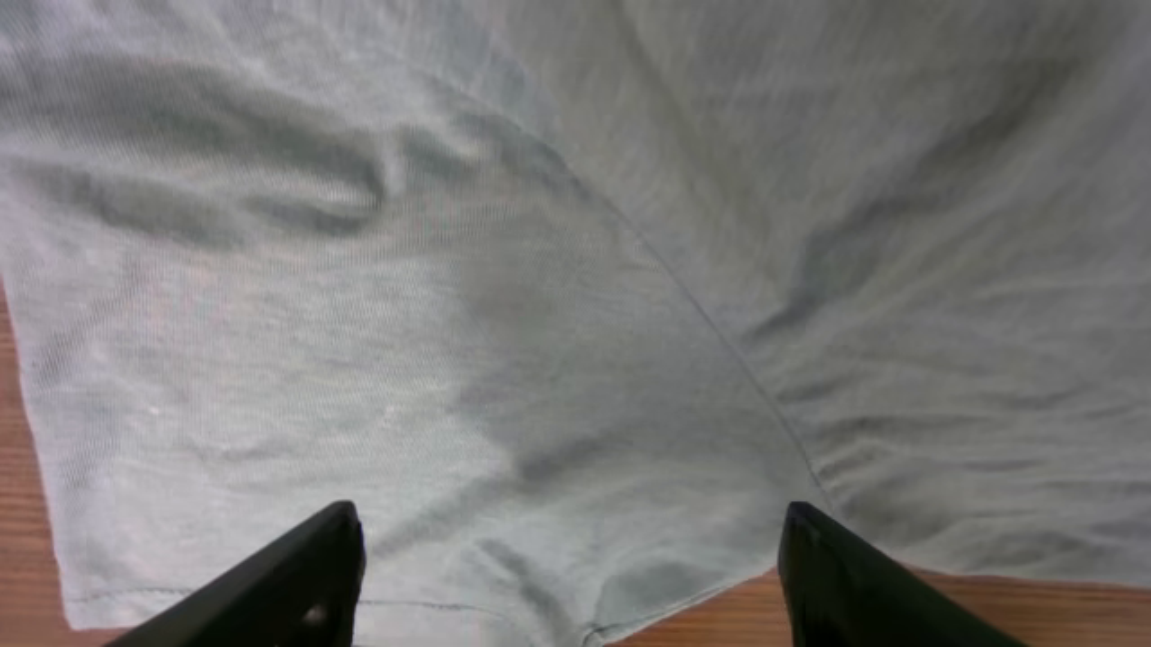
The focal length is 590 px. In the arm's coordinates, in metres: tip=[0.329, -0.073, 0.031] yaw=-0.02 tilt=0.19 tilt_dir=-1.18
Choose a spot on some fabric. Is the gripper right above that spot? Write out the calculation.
Fabric: at (572, 277)
Where the gripper would land: (558, 362)
Offset right in the picture: about 0.004 m
Offset up in the picture: about 0.022 m
Picture right, in the arm's axes = (cos(yaw), sin(yaw)) = (cos(-0.02), sin(-0.02)) = (1.000, -0.020)
Picture up, in the arm's axes = (-sin(yaw), cos(yaw)) = (0.020, 1.000)
Move = offset right * picture right + offset up * picture up = 0.004 * (1.000, -0.020) + 0.022 * (0.020, 1.000) = (0.004, 0.022) m
Target = tip + move = (0.329, -0.073) + (0.004, 0.022) = (0.333, -0.051) m
Distance to move = sqrt(0.004^2 + 0.022^2) = 0.022 m
Lined up (within 0.02 m)? 0.022 >= 0.02, so no
